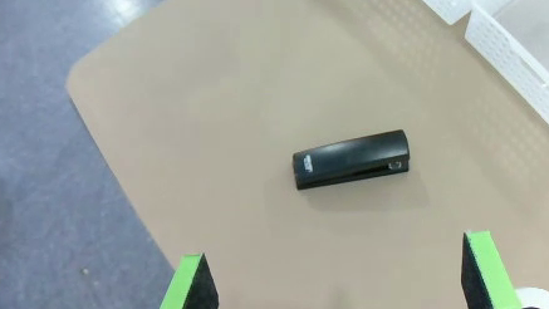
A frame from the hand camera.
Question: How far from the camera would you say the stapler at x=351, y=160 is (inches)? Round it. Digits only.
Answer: 17

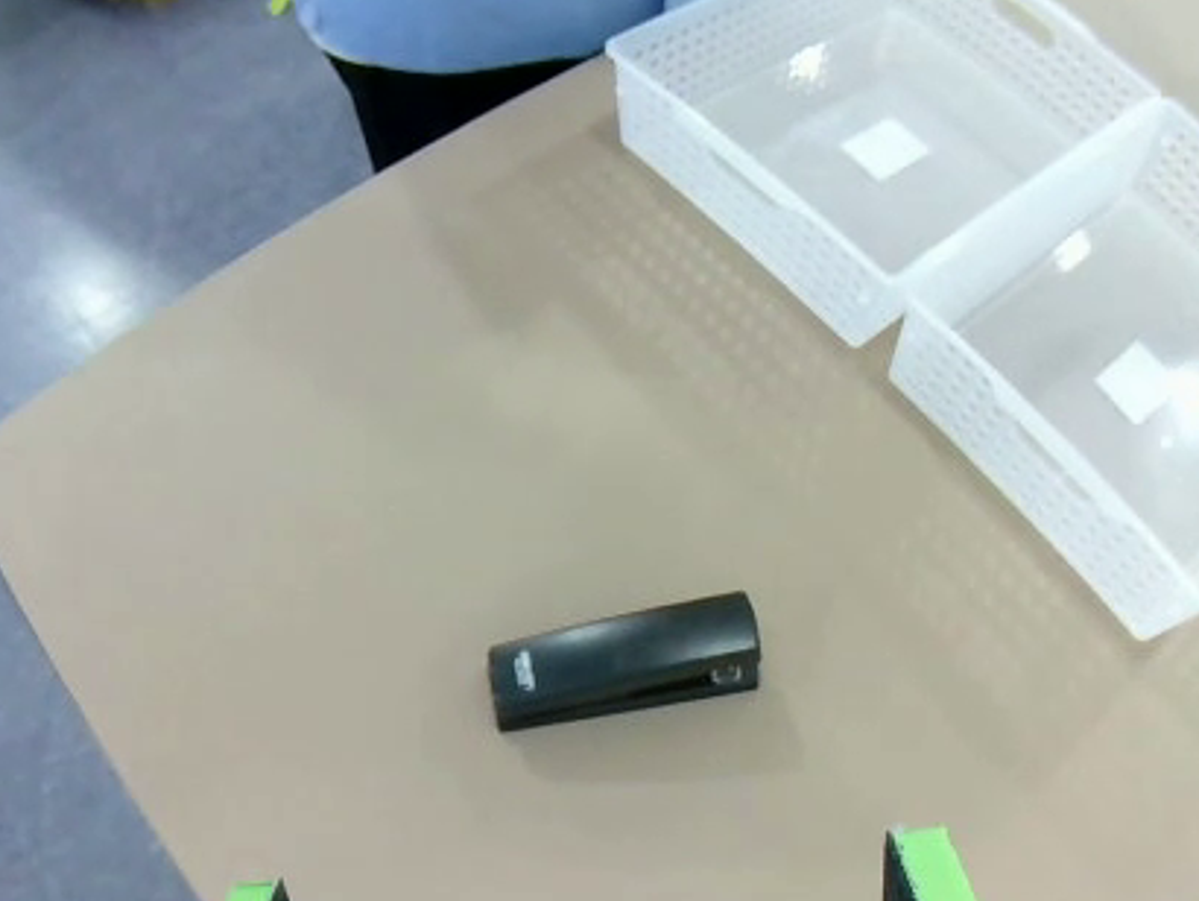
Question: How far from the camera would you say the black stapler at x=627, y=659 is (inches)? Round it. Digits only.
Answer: 17

